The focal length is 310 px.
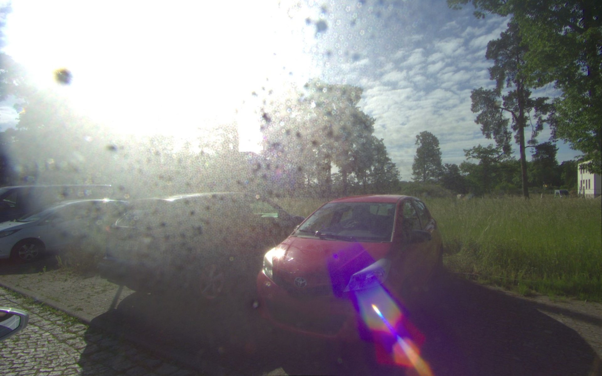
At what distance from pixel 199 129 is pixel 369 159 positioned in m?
42.1

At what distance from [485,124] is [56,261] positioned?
149ft

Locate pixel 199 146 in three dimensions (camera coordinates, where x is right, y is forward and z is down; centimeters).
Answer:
(-2310, 6988, -1035)

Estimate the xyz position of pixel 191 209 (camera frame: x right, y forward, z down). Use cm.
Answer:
(-156, 437, 22)

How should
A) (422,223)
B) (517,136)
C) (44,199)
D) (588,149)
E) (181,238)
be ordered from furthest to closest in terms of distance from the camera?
(517,136) → (588,149) → (44,199) → (422,223) → (181,238)

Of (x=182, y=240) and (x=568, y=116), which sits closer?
(x=182, y=240)

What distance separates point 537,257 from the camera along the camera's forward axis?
5.52m

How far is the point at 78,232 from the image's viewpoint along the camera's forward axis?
863 cm

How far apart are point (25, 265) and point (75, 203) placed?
2.09 metres

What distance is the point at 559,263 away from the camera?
515cm

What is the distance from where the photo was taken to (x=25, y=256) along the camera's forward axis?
24.9ft

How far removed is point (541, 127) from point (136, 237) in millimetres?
45378

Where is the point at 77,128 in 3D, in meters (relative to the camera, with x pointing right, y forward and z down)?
(-22.72, 31.25, -6.35)

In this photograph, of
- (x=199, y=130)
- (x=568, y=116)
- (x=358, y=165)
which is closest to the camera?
(x=568, y=116)

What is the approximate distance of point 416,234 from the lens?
3.67m

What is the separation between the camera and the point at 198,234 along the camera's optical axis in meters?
4.20

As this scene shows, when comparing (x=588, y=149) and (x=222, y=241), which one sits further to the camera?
(x=588, y=149)

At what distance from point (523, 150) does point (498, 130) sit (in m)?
4.84

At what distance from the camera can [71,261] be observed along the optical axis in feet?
23.4

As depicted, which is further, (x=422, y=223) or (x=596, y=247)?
(x=596, y=247)

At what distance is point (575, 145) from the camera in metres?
23.6

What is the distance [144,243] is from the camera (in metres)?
3.96

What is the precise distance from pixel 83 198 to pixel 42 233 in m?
3.22
